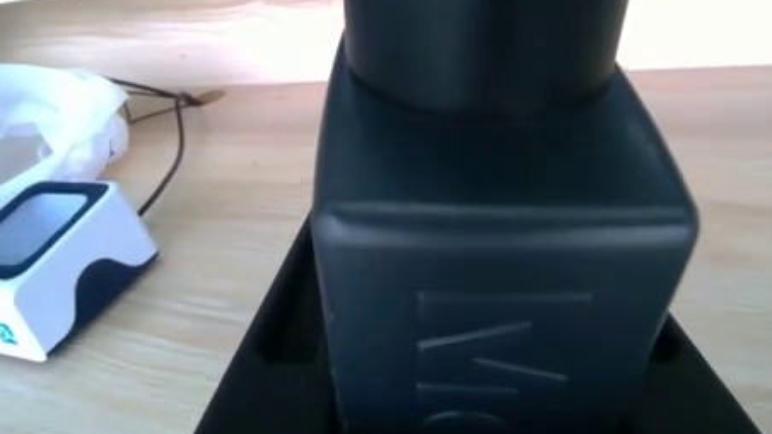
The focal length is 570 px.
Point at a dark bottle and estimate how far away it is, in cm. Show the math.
Location: (506, 216)
Endpoints: (316, 181), (684, 181)
Apparent span = 684 - 316 = 368 px
Actual span ≈ 3.7 cm
Depth = focal length · actual span / apparent span = 570 · 3.7 / 368 = 5.7 cm
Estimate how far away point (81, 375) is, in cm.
34.9
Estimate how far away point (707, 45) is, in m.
0.52
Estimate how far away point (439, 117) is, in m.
0.06
